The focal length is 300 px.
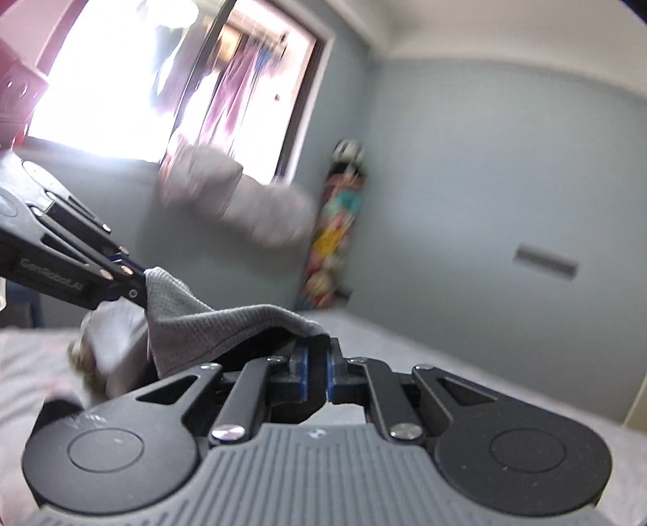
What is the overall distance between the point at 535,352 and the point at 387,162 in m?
1.692

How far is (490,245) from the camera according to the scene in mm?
1692

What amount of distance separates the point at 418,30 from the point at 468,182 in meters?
1.483

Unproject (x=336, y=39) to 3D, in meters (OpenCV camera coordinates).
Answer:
(0.144, -1.826, 1.865)

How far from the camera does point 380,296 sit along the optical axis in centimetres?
215.9

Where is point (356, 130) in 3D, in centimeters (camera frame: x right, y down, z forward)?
(32.5, -117.8, 232.7)

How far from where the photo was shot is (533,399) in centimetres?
83.6

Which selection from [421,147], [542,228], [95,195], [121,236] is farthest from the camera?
[421,147]

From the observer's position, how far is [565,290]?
4.475 ft

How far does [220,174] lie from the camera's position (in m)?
1.307

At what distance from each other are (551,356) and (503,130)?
1499 millimetres

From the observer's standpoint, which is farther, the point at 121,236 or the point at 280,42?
the point at 280,42

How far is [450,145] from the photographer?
185.4cm

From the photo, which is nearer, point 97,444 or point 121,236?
point 97,444

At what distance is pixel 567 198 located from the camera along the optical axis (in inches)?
53.66

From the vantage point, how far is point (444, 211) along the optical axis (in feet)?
6.213

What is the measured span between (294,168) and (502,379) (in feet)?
6.450

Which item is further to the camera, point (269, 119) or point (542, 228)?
point (269, 119)

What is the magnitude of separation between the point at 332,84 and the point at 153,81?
1.327 metres

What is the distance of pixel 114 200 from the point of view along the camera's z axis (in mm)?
1177

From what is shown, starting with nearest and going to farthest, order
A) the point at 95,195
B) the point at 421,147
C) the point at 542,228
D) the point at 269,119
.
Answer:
the point at 95,195, the point at 542,228, the point at 421,147, the point at 269,119

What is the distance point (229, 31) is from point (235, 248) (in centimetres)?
229.7

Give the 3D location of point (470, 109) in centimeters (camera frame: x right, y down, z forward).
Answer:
(109.7, -116.1, 174.1)
